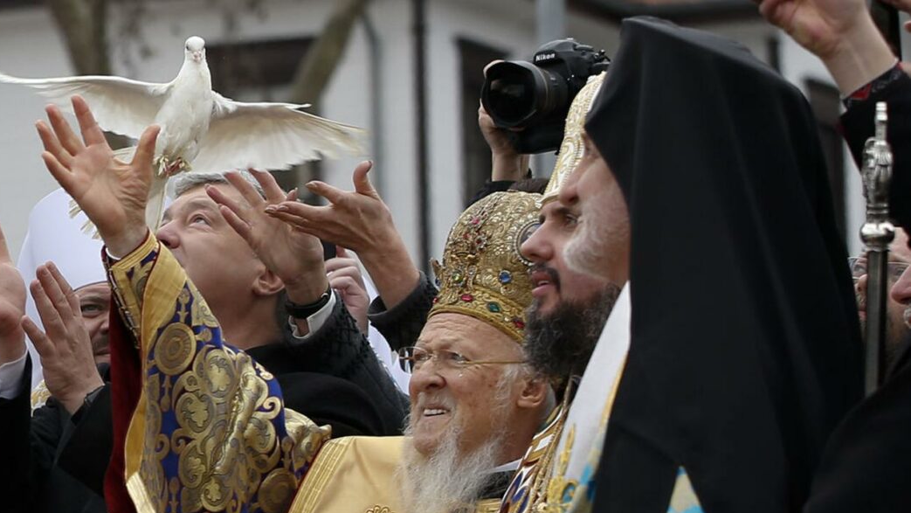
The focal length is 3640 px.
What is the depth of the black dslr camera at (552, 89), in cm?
883.7
